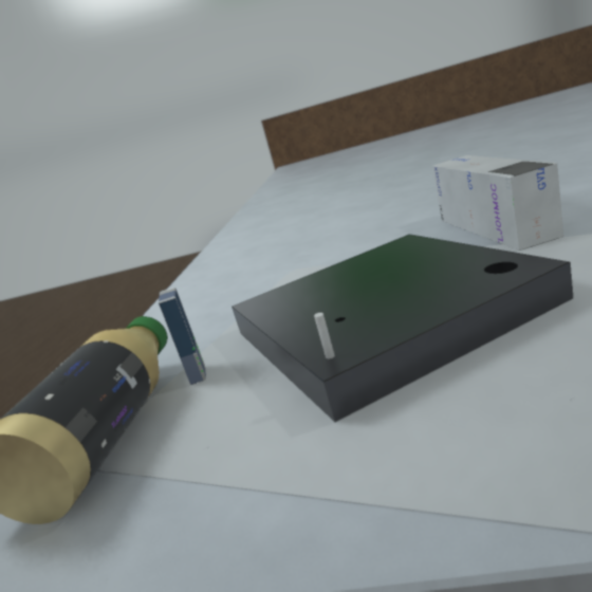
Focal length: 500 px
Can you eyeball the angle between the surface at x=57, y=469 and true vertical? 0°
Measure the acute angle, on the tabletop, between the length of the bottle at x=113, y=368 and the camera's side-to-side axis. 83°
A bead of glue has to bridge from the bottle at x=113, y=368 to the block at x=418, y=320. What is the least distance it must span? 51 millimeters
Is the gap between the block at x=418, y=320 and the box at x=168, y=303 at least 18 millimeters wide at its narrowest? yes
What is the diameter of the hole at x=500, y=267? 20 millimeters
